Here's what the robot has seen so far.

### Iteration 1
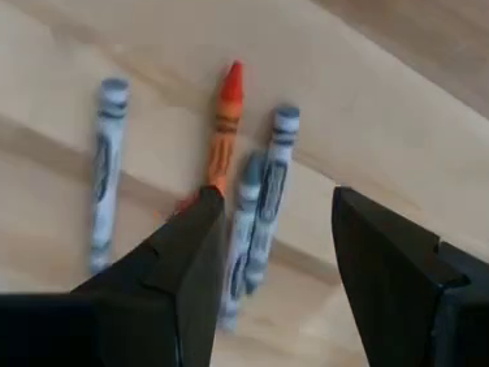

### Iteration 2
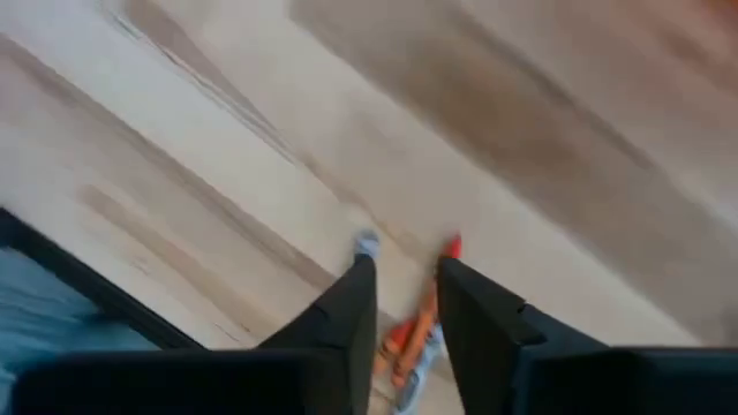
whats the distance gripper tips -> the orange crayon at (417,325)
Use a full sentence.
The orange crayon at (417,325) is located 9.4 centimetres from the end effector's fingertips.
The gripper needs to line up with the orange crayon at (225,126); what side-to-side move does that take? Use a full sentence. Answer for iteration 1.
Lining my fingers up with the orange crayon at (225,126) takes a sideways move of 1.8 centimetres to the left.
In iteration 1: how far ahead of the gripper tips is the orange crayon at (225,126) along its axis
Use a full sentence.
The forward offset of the orange crayon at (225,126) from the gripper's fingertips along the approach axis is 4.4 centimetres.
